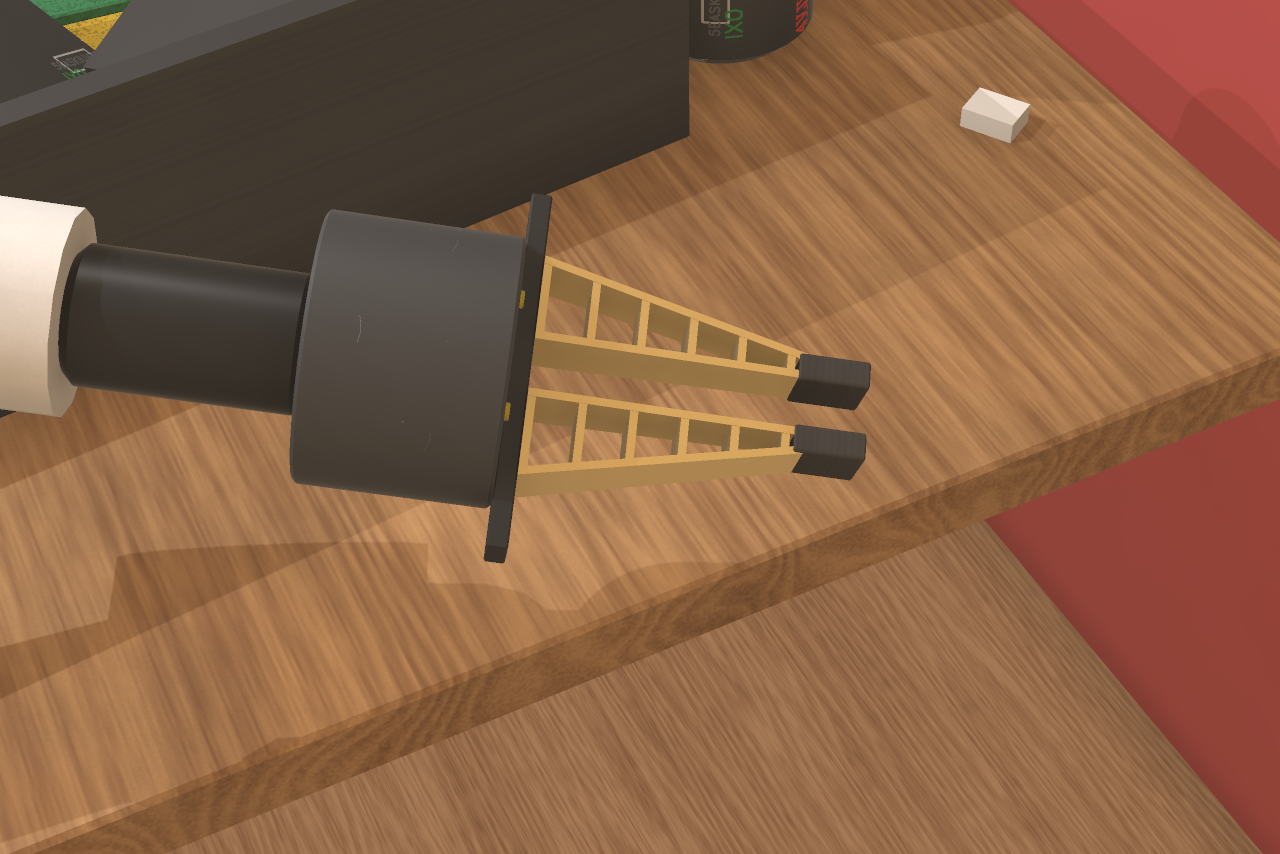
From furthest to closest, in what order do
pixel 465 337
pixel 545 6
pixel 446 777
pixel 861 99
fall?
pixel 446 777, pixel 861 99, pixel 545 6, pixel 465 337

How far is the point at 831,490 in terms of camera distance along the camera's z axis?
0.703m

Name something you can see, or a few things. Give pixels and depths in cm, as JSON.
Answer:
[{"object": "block", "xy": [995, 115], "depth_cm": 83.7}]

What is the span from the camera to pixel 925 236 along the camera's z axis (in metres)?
0.798

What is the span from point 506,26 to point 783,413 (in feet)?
0.593

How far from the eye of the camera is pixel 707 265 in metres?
0.789

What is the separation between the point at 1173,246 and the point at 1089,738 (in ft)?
2.202

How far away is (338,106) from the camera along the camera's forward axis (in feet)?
2.412

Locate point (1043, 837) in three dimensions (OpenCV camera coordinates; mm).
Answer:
(269, 274, 1334)

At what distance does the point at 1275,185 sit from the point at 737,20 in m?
0.371

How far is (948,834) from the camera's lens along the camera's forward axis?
1.337 metres

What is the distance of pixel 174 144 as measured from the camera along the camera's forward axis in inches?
27.78

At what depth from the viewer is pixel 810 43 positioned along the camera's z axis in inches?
35.14

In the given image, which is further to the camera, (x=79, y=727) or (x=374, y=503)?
(x=374, y=503)

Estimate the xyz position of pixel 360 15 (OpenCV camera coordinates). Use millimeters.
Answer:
(-100, -147, 716)

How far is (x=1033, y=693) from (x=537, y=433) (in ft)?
2.565

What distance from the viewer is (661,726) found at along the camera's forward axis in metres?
1.403

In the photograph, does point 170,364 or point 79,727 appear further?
point 79,727
